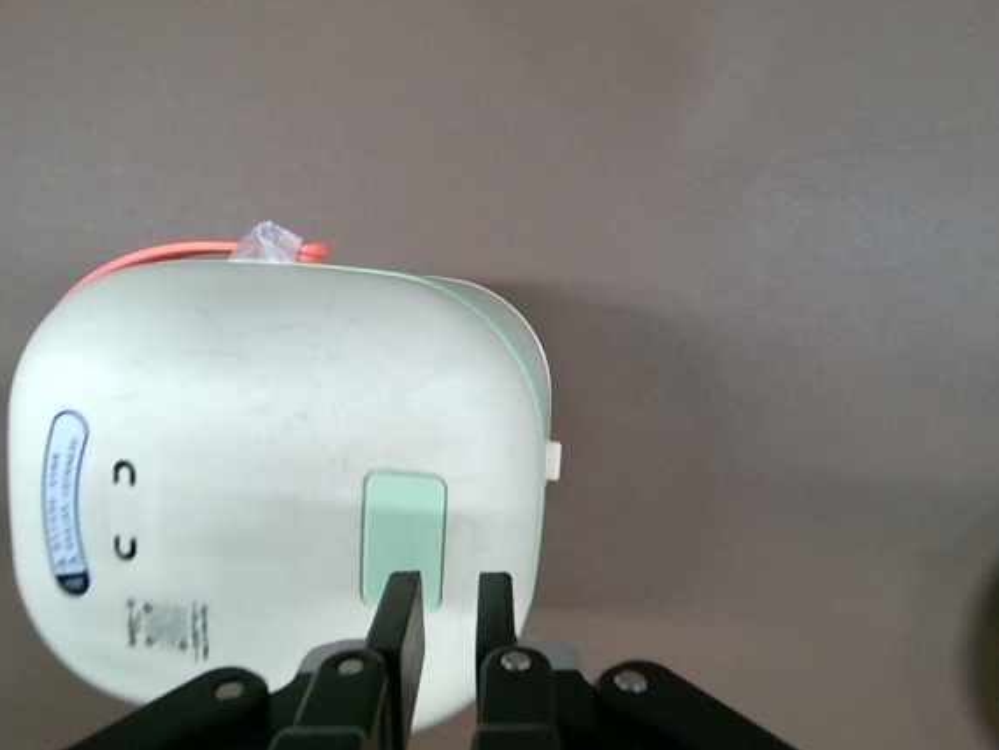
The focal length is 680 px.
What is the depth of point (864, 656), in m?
0.374
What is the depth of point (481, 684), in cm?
10.5
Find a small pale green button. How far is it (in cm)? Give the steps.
Position in the image: (406, 504)
Edge pixels: (363, 537), (443, 541)
Apparent size = sqrt((443 - 363)^2 + (541 - 537)^2) = 80 px
True size: about 2.6 cm
Depth = focal length * true size / apparent size = 680 * 2.6 / 80 = 22.1 cm
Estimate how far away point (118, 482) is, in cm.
22.8
